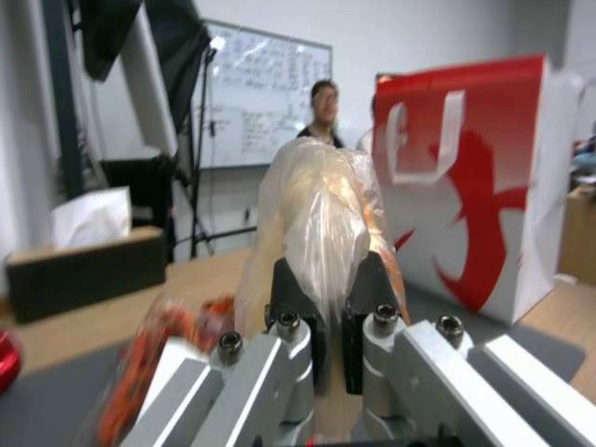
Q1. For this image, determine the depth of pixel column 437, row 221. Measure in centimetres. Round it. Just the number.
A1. 50

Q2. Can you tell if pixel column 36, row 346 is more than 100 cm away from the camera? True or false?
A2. false

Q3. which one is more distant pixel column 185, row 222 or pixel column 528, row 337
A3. pixel column 185, row 222

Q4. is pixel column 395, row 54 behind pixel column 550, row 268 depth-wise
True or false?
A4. true

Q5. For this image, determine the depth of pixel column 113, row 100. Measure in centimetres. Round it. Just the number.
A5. 224

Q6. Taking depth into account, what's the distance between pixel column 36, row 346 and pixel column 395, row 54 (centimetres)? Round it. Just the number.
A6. 398

